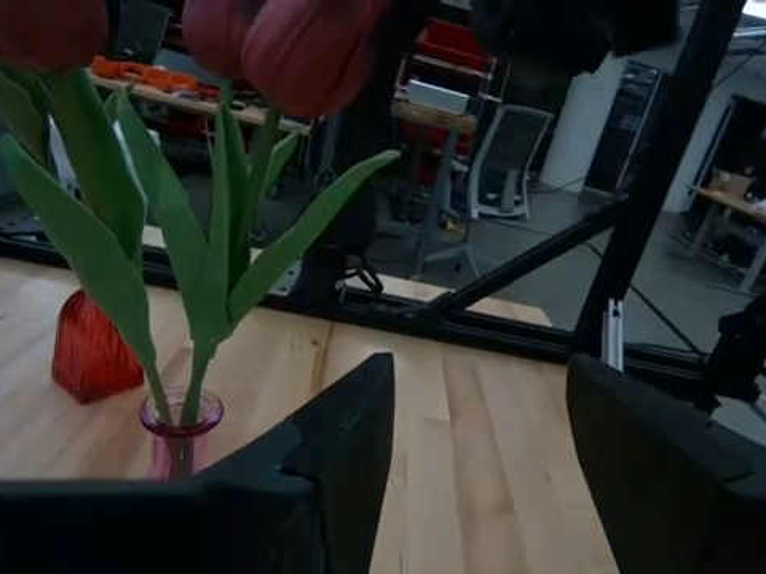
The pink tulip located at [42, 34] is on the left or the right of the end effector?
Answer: Looks like left.
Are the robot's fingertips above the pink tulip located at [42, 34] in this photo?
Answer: No.
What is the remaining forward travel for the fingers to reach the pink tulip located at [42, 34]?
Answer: 4.3cm ahead.
